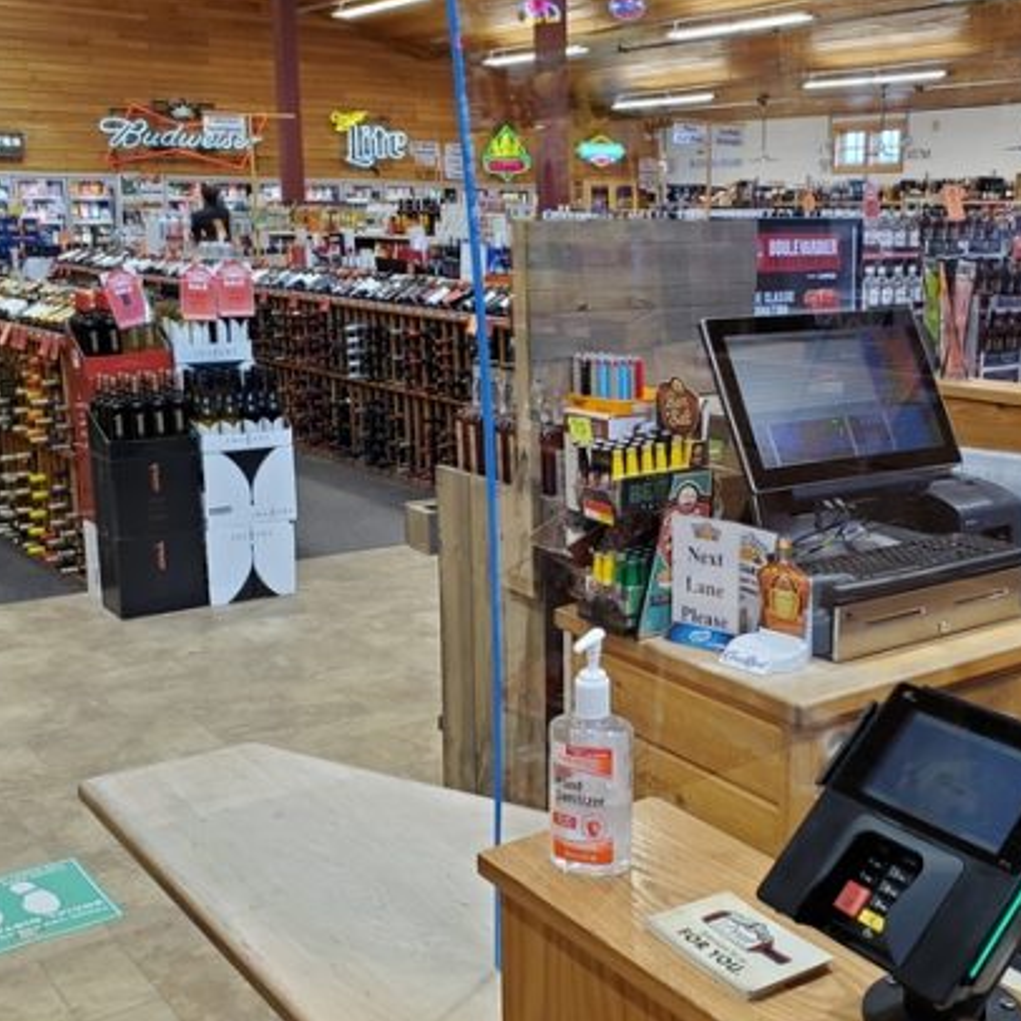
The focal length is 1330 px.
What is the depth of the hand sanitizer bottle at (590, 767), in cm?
119.2
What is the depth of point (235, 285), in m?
6.383
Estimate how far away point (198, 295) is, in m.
6.285
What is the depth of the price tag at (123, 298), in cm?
610.9
